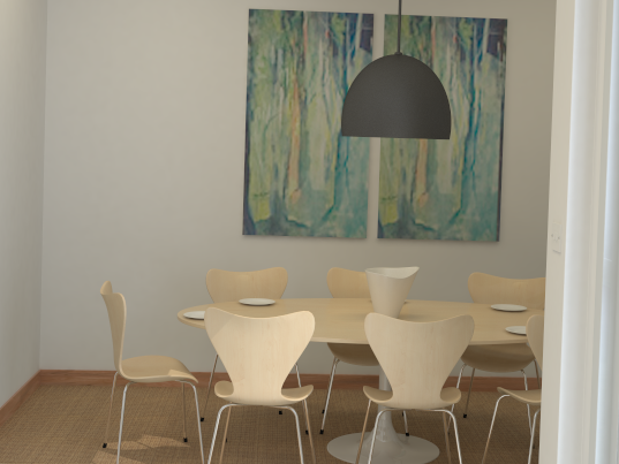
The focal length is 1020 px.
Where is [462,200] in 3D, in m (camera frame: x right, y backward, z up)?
(1.04, -6.85, 0.21)

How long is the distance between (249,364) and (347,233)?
2.24m

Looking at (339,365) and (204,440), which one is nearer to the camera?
(204,440)

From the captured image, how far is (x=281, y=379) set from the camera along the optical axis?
187 inches

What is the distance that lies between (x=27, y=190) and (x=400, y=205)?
2.40 meters

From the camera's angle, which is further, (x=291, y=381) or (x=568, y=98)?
(x=291, y=381)

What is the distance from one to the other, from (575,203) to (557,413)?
79 centimetres

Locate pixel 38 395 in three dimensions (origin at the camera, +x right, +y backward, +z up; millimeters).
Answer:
(-1718, -6625, -1035)

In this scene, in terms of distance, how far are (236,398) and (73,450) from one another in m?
1.22

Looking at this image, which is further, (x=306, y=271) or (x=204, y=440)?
(x=306, y=271)

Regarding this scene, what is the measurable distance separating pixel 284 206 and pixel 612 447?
11.6 feet

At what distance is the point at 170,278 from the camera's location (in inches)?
270

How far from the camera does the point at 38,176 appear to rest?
663 centimetres

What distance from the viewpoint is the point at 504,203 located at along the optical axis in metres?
6.88

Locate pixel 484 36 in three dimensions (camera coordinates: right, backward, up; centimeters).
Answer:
(118, -675, 132)

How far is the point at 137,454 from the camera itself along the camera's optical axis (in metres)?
5.49

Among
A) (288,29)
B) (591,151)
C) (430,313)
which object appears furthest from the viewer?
(288,29)

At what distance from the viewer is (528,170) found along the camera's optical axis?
6868 millimetres

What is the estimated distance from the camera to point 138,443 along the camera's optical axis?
5.67 meters

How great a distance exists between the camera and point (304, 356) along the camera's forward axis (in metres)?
6.94

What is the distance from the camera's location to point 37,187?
661 cm

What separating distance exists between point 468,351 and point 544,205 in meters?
1.39

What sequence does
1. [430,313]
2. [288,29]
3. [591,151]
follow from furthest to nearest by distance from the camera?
1. [288,29]
2. [430,313]
3. [591,151]
